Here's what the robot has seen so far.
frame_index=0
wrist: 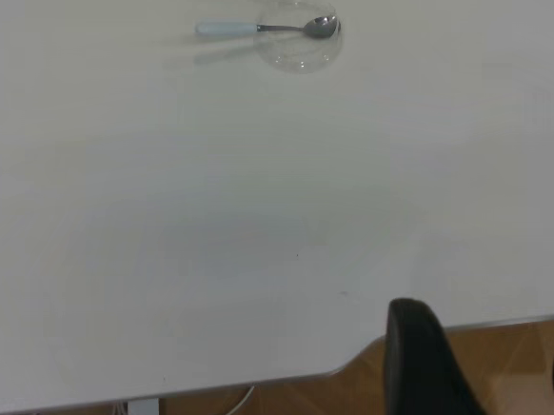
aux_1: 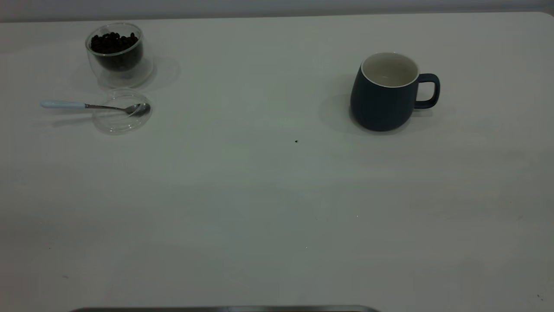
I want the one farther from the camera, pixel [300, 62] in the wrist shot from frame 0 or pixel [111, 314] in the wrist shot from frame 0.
Pixel [300, 62] in the wrist shot from frame 0 is the farther one.
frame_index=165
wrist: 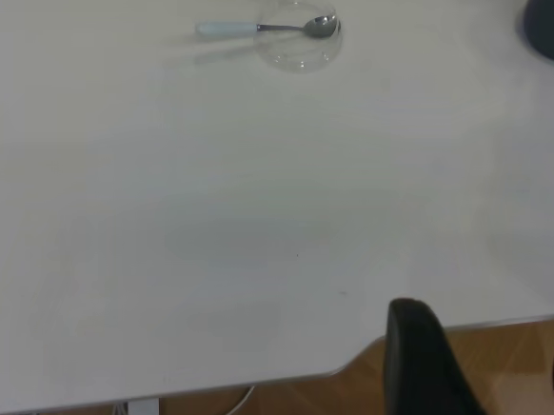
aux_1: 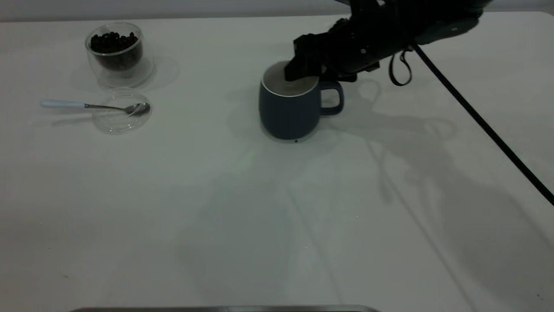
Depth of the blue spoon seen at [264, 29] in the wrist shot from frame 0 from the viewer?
About 23.0in from the camera.
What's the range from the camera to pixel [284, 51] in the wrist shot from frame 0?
The depth is 22.7in.
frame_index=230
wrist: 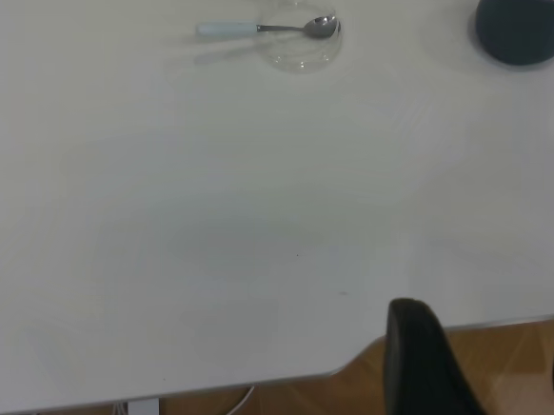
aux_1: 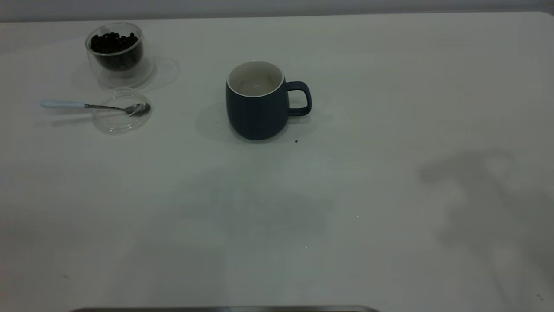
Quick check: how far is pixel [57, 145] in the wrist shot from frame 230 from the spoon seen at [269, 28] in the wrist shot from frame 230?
9.2in
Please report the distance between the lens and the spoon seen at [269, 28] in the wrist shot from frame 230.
It's 23.0in away.
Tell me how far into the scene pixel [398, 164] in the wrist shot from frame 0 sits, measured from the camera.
Roughly 20.8in.
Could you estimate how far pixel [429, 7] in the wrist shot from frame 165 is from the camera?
About 23.8in.
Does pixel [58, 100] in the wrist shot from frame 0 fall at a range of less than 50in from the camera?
yes
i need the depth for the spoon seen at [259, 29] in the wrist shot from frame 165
Maybe 23.0in.
